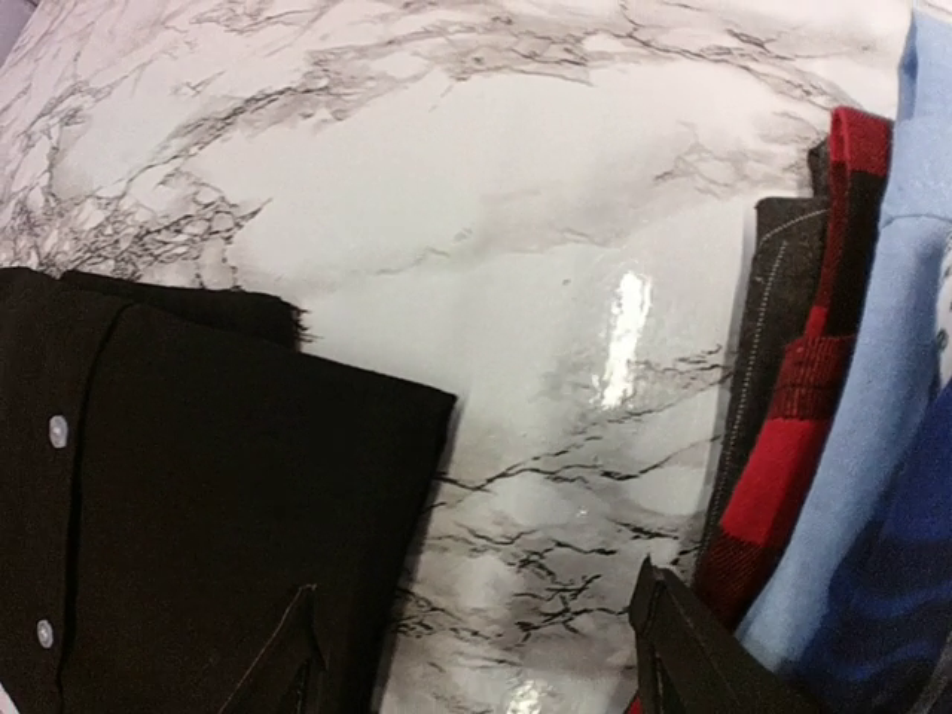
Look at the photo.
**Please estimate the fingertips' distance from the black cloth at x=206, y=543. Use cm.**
7.7 cm

